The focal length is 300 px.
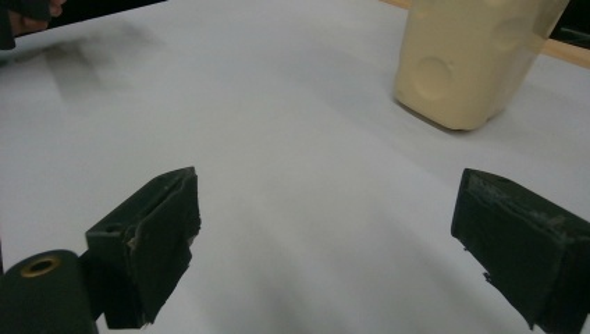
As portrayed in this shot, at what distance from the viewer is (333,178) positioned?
0.218 meters

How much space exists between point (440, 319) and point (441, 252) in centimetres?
3.9

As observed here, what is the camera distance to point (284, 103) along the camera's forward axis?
28.4cm

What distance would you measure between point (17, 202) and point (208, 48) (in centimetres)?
24.7

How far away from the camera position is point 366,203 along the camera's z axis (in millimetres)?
202

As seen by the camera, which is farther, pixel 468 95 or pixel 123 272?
pixel 468 95

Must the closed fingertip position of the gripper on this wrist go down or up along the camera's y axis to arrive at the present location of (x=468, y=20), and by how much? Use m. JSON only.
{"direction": "up", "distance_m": 0.099}

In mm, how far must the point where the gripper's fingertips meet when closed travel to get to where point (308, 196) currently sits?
97

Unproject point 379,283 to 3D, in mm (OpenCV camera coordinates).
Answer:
(47, 64, 166)

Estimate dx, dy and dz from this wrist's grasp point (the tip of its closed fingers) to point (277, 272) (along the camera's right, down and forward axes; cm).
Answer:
(-1.8, 5.4, 6.0)

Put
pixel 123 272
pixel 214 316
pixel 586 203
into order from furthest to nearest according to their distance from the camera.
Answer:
pixel 586 203 → pixel 214 316 → pixel 123 272

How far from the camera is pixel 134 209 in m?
0.066

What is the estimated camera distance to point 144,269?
2.50 inches

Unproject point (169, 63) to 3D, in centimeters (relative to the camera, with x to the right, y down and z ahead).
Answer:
(-14.4, -11.9, 34.5)

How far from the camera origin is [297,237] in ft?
0.614

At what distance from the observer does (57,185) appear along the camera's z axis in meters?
0.222

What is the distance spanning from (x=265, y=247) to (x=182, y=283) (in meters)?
0.050

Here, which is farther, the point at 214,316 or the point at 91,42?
the point at 91,42

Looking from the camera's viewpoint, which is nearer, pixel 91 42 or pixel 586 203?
pixel 586 203

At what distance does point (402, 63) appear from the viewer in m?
0.245

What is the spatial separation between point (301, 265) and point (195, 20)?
0.395m

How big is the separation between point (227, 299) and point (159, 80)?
0.252 metres

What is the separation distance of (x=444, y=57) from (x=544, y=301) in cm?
19.0

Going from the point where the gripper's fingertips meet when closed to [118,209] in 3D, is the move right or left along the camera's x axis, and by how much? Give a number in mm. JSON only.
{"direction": "left", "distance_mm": 48}

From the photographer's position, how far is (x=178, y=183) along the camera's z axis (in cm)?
7.9

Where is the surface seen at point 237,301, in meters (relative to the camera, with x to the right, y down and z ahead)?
(-0.031, 0.072, 0.162)

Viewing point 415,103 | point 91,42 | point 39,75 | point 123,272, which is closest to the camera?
point 123,272
